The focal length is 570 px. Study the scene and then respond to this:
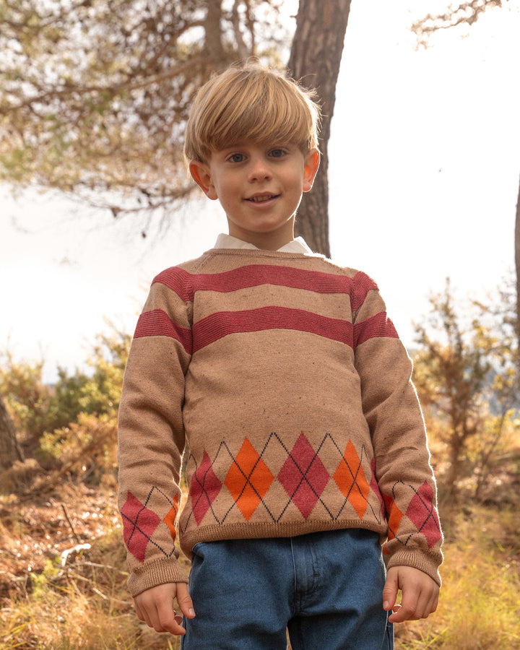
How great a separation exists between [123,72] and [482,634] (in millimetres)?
5433

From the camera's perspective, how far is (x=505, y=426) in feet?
15.5

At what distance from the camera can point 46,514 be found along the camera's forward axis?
3902 millimetres

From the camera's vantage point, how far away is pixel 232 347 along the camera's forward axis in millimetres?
1464

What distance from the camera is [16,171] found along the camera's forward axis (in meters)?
6.01

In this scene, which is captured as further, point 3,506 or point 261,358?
point 3,506

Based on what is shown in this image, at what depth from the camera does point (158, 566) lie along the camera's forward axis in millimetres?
1287

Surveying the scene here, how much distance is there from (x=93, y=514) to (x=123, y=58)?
4.58 metres

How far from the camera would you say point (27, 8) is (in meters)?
5.59

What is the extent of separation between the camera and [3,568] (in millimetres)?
3053

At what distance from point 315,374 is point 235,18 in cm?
476

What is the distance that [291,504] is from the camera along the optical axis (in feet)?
4.33

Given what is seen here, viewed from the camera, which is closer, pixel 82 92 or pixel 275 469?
pixel 275 469

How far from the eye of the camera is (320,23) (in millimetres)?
3471

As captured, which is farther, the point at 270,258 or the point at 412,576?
the point at 270,258

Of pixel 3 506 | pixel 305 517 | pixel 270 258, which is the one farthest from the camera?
pixel 3 506

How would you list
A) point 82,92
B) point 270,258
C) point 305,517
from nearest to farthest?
point 305,517 < point 270,258 < point 82,92

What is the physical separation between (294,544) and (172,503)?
0.31 meters

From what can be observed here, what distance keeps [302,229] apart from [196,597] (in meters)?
2.43

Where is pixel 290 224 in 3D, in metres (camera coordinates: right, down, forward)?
(0.09, -0.30, 1.71)

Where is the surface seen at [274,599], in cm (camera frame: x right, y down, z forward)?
(3, 62, 131)

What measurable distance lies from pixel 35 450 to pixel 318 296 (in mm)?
6052

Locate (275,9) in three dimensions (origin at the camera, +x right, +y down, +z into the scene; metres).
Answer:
(0.15, -3.04, 5.53)
